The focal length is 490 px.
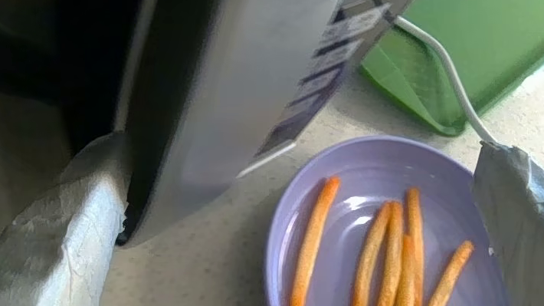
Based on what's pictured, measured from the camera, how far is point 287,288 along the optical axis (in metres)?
0.26

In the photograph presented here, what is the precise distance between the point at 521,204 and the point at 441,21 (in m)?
0.35

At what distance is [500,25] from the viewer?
45.4 centimetres

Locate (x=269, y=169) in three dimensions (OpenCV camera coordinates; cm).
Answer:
(-0.2, 1.0, 29.4)

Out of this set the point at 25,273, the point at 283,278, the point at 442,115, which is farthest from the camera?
the point at 442,115

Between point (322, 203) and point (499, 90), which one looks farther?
point (499, 90)

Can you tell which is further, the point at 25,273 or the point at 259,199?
the point at 259,199

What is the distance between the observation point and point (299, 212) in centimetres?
27.6

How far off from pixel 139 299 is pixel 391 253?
0.15 m

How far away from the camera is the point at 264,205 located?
28.1 centimetres

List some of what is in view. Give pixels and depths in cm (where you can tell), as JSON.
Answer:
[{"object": "green tray", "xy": [494, 8], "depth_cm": 46.0}, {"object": "white cable", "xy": [454, 78]}, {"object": "microwave", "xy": [226, 39]}]

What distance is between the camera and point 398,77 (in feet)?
1.17

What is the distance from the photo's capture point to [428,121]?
35.0 centimetres

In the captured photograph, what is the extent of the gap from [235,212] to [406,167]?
0.12 metres

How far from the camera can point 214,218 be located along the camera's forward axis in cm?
26.5

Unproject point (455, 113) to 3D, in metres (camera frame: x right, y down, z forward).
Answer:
(0.138, -0.030, 0.379)

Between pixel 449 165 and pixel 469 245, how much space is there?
5.4cm

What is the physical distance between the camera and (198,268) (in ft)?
0.82
